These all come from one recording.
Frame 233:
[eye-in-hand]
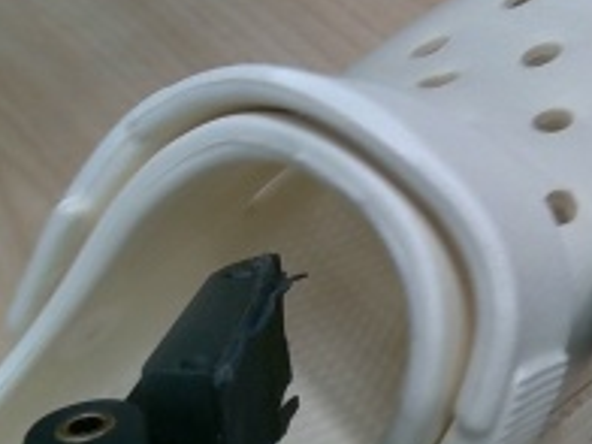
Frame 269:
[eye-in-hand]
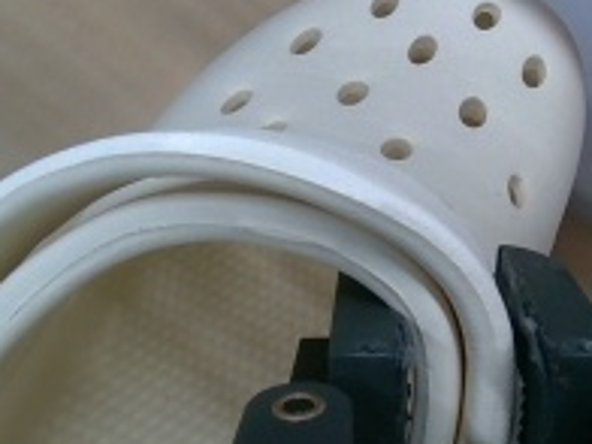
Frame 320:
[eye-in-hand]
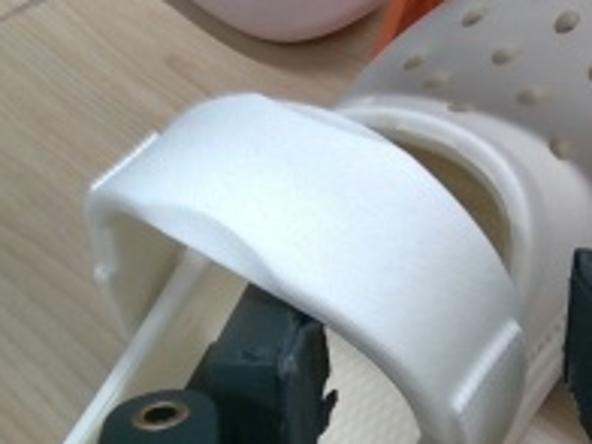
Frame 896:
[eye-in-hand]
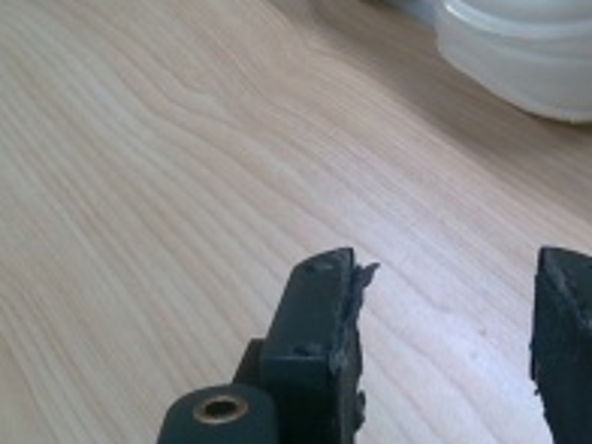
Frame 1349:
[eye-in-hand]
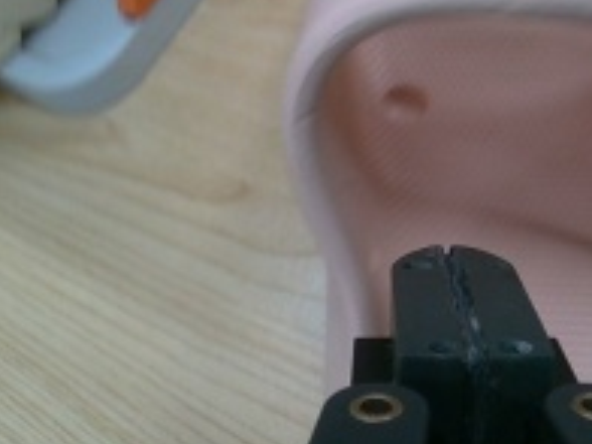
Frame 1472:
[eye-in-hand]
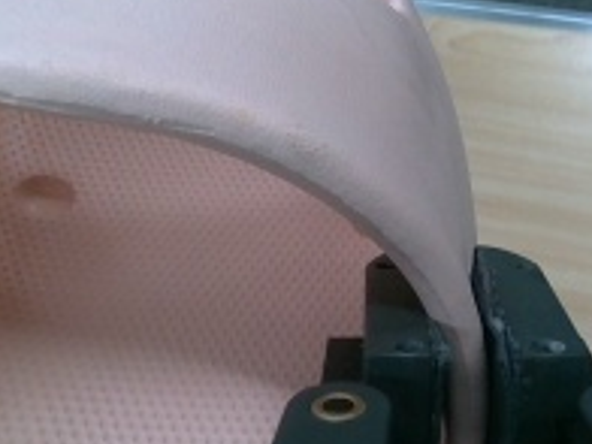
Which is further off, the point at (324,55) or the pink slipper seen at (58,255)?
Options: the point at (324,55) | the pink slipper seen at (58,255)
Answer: the pink slipper seen at (58,255)
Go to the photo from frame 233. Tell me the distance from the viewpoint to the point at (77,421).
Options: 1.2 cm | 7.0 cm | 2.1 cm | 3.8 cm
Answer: 7.0 cm
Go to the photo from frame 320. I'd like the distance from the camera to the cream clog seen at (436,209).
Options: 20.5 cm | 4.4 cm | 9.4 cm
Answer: 9.4 cm
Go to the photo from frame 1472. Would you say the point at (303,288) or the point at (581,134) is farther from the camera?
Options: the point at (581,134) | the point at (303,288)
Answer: the point at (581,134)
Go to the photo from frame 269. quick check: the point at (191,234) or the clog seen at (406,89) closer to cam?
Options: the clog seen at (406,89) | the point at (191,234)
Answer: the point at (191,234)
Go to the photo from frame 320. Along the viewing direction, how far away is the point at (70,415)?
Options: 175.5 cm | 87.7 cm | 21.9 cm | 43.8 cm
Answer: 21.9 cm
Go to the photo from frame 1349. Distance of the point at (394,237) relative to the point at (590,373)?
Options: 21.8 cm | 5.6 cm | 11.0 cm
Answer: 5.6 cm
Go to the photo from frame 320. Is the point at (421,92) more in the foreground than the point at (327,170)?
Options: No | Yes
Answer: No
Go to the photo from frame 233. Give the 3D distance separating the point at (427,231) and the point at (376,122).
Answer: 2.2 cm
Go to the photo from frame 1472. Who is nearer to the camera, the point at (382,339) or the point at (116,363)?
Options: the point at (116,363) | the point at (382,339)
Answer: the point at (382,339)
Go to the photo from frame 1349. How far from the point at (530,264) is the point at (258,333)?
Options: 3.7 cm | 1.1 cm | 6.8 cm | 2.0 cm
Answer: 6.8 cm
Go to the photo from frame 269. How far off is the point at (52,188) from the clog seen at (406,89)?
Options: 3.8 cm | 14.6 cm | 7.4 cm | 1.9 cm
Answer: 7.4 cm
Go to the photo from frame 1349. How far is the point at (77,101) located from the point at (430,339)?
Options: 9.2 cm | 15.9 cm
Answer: 15.9 cm
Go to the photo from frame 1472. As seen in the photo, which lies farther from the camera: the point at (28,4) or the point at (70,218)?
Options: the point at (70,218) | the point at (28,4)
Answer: the point at (70,218)
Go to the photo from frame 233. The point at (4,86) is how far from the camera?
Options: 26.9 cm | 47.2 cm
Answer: 26.9 cm
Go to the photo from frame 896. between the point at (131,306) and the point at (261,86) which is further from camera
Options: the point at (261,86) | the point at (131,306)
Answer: the point at (261,86)
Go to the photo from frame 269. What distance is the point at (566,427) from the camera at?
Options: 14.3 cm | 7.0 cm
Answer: 7.0 cm
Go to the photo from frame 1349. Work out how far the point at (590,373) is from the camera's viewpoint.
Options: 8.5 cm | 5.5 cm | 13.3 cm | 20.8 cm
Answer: 13.3 cm
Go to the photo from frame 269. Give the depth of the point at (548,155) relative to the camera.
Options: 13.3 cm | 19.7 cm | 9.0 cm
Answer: 13.3 cm
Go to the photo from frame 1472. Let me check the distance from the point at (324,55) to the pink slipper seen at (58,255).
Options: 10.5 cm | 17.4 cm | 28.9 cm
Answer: 10.5 cm
